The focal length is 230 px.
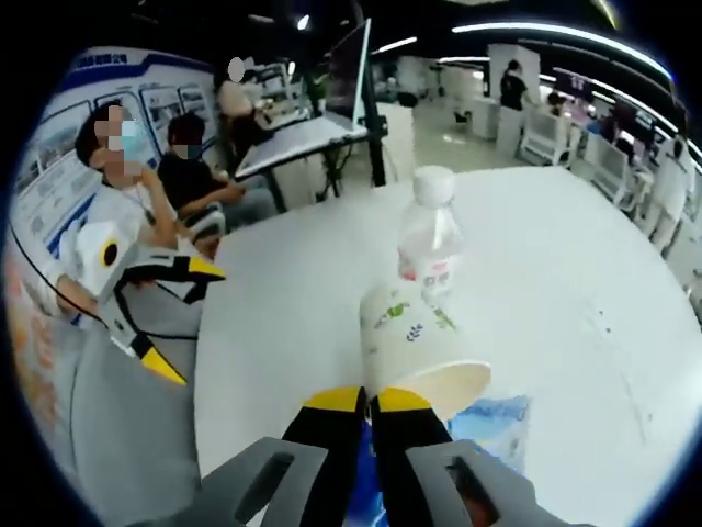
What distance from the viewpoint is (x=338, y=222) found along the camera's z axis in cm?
43.6

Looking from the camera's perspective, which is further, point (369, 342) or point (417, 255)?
point (417, 255)

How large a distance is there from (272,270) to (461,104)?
4.635 metres

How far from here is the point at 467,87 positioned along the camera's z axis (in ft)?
9.197

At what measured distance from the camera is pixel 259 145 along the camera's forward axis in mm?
508

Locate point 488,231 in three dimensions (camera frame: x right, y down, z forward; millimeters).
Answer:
(228, -76, 371)

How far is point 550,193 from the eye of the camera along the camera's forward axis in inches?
17.86

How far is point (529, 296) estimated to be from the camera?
26.8cm

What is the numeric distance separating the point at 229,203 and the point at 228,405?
3.916 ft

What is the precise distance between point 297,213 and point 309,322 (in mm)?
284

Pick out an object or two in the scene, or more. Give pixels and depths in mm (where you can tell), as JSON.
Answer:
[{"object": "water bottle", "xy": [429, 247]}, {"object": "blue snack bag", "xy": [488, 423], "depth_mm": 166}, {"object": "paper cup", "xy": [414, 345], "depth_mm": 99}]

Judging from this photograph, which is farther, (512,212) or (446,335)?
(512,212)

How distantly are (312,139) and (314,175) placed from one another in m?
1.334

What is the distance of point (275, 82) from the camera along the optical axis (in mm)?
2843

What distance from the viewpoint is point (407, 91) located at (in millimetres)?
3698

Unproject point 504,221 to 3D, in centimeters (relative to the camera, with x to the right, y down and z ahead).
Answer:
(27.8, -10.2, 38.7)

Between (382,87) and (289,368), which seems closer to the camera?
(289,368)

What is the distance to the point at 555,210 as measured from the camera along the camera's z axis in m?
0.402
